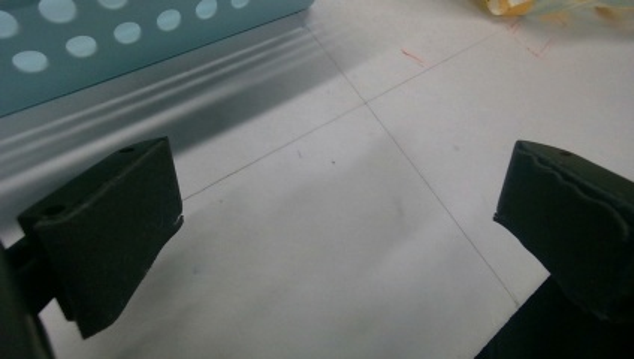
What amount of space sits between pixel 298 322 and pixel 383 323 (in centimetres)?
3.2

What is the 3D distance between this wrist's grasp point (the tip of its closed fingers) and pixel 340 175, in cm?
2.9

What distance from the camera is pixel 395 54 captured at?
0.17 m

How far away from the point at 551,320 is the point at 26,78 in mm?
202

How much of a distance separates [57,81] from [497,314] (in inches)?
7.38

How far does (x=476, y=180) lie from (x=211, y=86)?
126mm

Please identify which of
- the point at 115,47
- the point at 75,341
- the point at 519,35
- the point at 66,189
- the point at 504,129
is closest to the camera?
the point at 66,189

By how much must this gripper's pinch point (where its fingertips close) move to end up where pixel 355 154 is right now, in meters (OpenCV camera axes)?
(0.012, -0.006, 0.034)

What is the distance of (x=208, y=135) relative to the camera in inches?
5.13

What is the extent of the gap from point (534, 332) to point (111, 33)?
0.595 feet

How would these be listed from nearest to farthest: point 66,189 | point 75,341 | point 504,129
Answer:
point 66,189 < point 75,341 < point 504,129

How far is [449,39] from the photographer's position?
0.18 metres

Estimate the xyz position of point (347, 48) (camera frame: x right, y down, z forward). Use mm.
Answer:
(15, -66, 162)

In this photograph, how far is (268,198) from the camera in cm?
12.6

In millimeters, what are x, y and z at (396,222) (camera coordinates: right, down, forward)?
(33, 18, 134)

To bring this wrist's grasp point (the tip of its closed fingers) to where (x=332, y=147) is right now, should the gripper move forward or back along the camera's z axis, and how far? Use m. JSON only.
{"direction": "forward", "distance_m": 0.033}

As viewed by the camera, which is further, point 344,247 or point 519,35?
point 519,35

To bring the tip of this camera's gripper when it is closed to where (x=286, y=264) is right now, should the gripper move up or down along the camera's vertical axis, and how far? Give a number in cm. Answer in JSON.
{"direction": "down", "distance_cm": 3.6}

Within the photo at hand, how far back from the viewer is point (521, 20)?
199 mm

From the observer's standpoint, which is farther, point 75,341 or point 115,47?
point 115,47

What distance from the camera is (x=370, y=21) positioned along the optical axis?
172 millimetres

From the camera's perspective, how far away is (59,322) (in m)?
0.09

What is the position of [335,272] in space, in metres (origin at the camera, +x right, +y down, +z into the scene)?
(0.007, 0.035, 0.122)

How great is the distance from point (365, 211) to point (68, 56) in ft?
0.39

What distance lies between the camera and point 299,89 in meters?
0.15

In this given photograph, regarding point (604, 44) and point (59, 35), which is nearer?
point (59, 35)

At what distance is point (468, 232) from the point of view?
14.0cm
